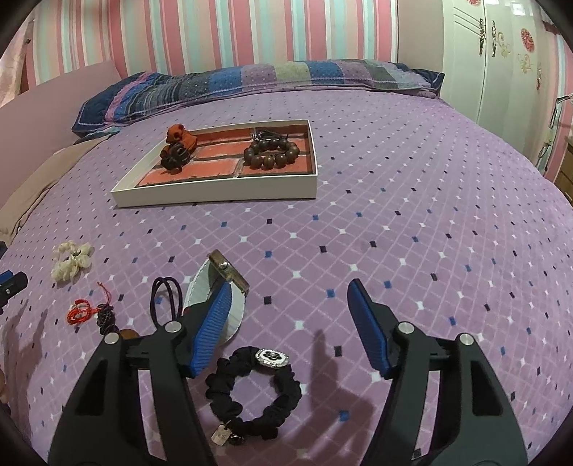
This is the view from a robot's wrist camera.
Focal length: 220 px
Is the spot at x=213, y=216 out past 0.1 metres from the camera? Yes
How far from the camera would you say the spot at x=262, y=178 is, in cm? Roughly 26.0 centimetres
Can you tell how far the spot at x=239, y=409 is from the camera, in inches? Roughly 4.2 inches
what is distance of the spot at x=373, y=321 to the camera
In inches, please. Roughly 3.2 inches
